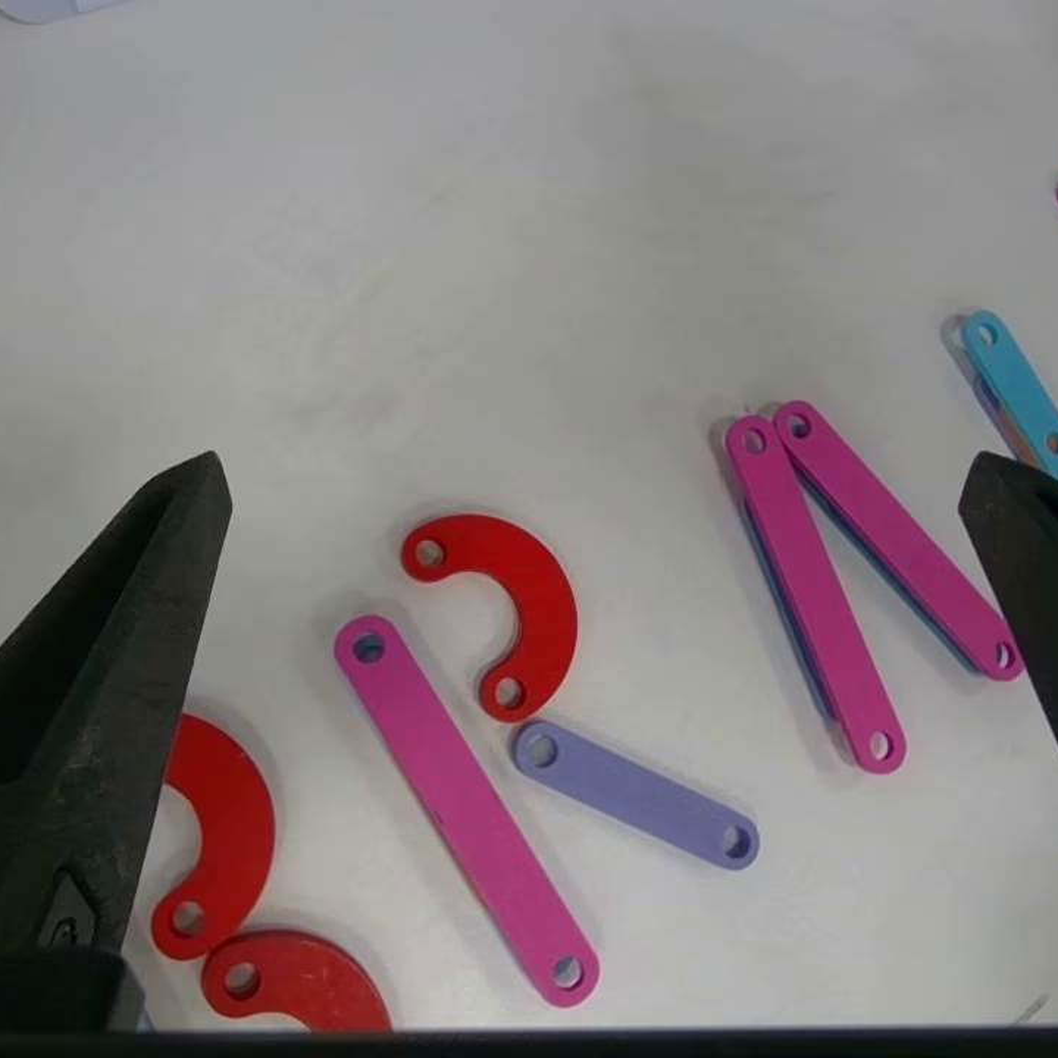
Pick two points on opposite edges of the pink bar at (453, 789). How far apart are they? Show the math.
True span ~ 13.0 cm
Edges: (351, 622), (582, 1000)
Span in the image = sqrt((582 - 351)**2 + (1000 - 622)**2) = 443 px
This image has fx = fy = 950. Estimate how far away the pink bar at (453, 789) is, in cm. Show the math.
Depth = focal length * true span / span in the image = 950 * 13.0 / 443 = 27.9 cm
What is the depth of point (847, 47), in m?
0.399
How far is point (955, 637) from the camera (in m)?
0.334
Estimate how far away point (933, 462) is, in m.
0.361
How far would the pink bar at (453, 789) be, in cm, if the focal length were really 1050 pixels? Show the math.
Depth = focal length * true span / span in the image = 1050 * 13.0 / 443 = 30.8 cm
